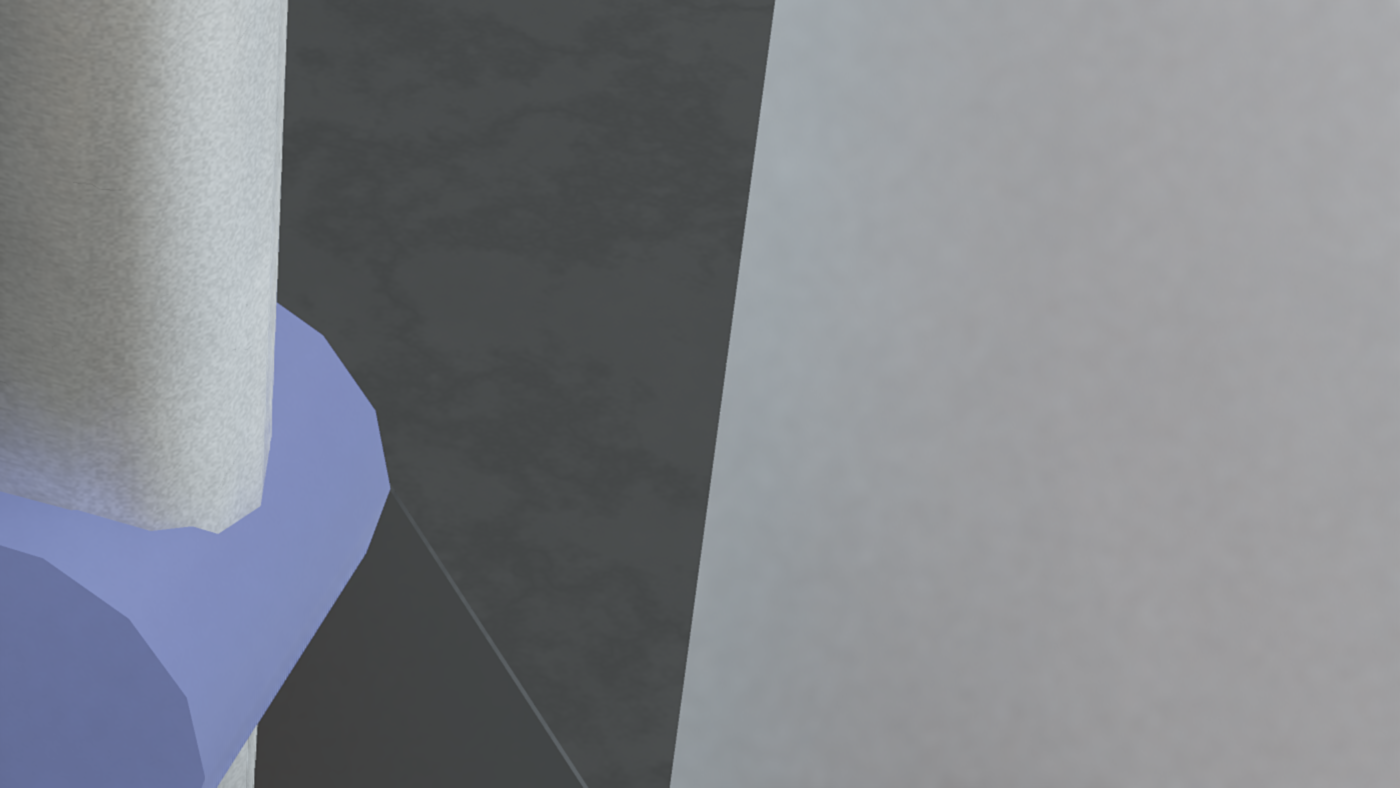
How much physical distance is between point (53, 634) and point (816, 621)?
54.6 centimetres

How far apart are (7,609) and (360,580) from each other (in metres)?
0.311

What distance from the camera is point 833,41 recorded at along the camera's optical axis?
116.6cm

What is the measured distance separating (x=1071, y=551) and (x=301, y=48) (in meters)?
1.697

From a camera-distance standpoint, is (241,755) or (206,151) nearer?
(206,151)

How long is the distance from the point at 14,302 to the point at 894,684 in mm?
545

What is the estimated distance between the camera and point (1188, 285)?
1038mm

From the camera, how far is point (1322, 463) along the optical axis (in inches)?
39.51

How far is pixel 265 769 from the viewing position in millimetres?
975

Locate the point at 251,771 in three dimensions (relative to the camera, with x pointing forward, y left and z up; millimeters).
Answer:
(780, 71, -60)

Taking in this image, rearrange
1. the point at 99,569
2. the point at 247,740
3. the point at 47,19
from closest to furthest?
the point at 47,19
the point at 99,569
the point at 247,740

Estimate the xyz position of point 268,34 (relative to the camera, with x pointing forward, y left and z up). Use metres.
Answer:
(0.681, 0.060, 0.050)

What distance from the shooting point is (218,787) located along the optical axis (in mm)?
763

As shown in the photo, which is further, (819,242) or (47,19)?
(819,242)

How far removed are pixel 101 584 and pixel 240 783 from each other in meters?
0.073

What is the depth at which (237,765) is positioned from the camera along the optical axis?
2.514 feet

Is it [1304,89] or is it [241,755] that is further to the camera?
[1304,89]

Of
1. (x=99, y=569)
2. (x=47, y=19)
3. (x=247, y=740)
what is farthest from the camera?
(x=247, y=740)

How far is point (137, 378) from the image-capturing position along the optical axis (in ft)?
2.295

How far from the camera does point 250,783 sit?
0.781m

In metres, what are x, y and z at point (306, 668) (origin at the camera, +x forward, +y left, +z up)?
(1.000, 0.080, -0.056)

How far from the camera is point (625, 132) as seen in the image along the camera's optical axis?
8.965 ft
